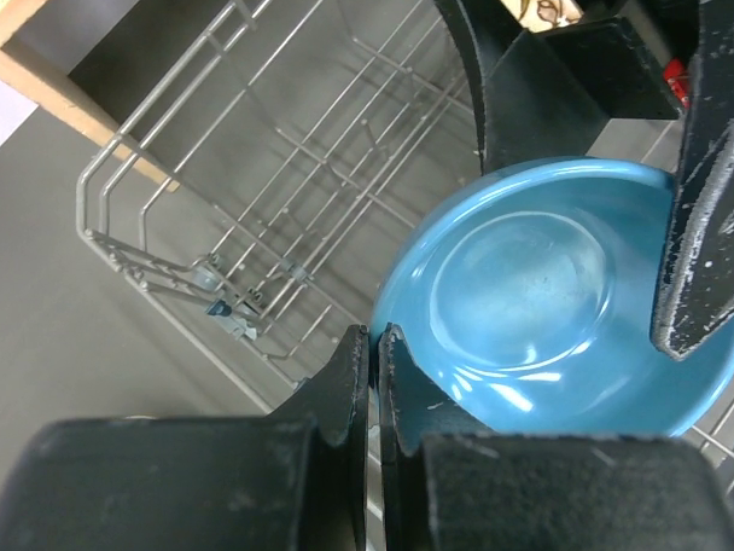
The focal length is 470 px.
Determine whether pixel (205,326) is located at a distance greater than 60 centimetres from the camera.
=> no
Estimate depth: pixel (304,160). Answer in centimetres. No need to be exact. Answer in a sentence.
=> The distance from the camera to pixel (304,160) is 45 centimetres.
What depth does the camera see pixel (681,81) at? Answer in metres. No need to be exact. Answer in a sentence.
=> Seen from the camera, pixel (681,81) lies at a depth of 0.16 metres.
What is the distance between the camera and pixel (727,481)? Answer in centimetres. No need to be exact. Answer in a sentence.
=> In this image, the depth of pixel (727,481) is roughly 34 centimetres.
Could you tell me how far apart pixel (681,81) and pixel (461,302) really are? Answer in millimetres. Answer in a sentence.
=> The 3D distance between pixel (681,81) and pixel (461,302) comes to 109 millimetres.
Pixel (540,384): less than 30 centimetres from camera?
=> yes
